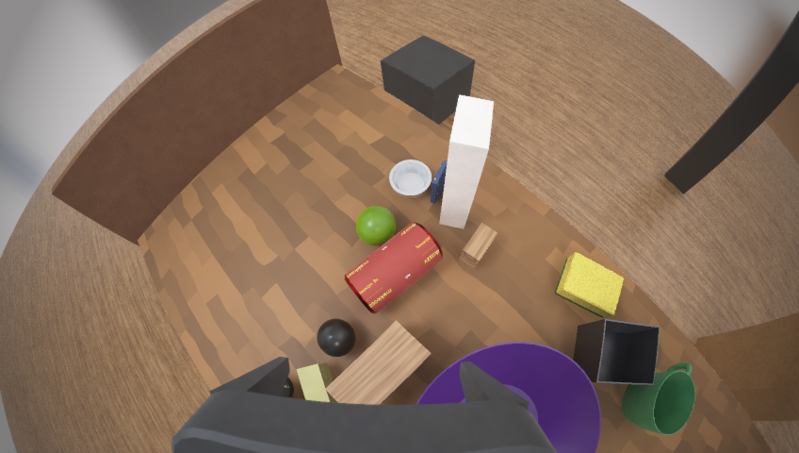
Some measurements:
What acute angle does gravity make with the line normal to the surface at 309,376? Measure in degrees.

0°

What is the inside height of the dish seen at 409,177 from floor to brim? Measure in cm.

2 cm

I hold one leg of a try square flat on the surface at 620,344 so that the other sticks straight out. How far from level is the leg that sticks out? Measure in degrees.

90°

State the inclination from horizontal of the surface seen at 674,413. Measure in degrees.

87°

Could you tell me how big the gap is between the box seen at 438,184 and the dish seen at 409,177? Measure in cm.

1 cm

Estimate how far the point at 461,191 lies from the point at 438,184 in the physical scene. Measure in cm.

8 cm

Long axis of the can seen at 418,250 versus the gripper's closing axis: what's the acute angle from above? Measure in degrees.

39°

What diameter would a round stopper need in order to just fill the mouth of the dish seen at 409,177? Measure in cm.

6 cm

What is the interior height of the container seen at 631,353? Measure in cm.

8 cm

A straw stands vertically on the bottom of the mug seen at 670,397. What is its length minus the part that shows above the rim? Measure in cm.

8 cm

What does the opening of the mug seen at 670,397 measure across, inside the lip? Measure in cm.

9 cm

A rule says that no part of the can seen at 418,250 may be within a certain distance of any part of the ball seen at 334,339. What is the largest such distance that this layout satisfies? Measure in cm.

3 cm

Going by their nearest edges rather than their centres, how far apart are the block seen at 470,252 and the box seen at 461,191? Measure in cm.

2 cm

